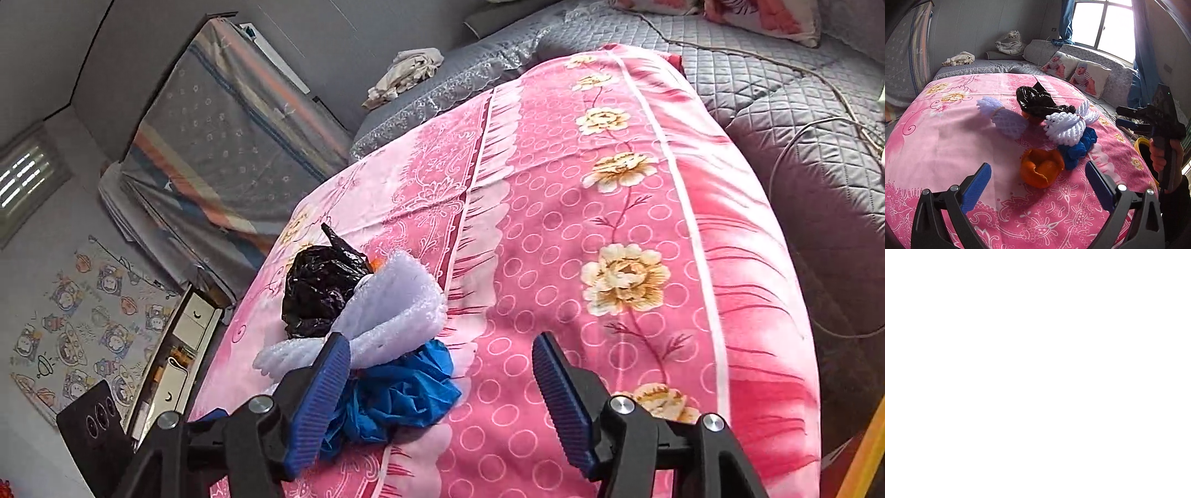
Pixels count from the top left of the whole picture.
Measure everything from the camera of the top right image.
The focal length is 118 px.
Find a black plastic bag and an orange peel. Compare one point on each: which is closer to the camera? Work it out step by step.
Black plastic bag: at (1038, 101), depth ~ 20.9 cm
Orange peel: at (1041, 170), depth ~ 13.5 cm
Compare the depths: 13.5 < 20.9
Answer: orange peel
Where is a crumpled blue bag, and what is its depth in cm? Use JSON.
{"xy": [1080, 147], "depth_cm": 18.2}
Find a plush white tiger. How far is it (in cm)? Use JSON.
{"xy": [1011, 43], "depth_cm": 165.0}
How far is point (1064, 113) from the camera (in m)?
0.179
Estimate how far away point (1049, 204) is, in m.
0.134
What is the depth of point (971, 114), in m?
0.238
